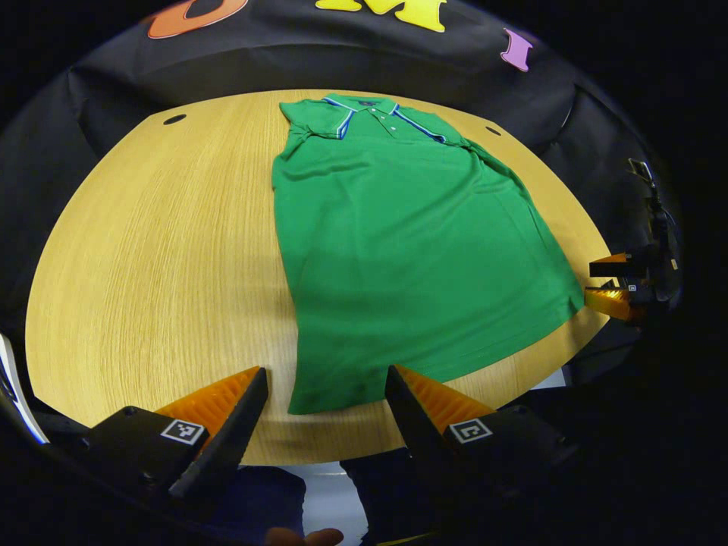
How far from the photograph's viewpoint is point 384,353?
0.161 meters

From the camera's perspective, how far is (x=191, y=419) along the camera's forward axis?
64 mm

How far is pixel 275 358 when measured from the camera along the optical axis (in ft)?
0.474

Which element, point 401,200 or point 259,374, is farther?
point 401,200

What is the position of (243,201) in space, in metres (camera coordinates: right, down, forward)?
(-0.114, -0.080, 0.202)

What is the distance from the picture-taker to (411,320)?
0.176 m

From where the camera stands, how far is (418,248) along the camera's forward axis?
0.209 meters

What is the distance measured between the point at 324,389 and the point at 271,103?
54.3 centimetres

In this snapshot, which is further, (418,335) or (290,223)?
(290,223)

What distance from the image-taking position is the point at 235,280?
163 mm

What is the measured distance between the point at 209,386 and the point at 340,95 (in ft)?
2.086

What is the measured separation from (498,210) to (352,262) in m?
0.215

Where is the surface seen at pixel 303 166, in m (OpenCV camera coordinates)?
(-0.063, -0.134, 0.237)

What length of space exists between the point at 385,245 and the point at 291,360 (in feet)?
0.416

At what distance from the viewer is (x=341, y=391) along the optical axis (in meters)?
0.142

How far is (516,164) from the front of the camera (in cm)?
39.8

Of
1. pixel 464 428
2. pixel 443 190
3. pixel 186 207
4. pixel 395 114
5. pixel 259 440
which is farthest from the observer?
pixel 395 114
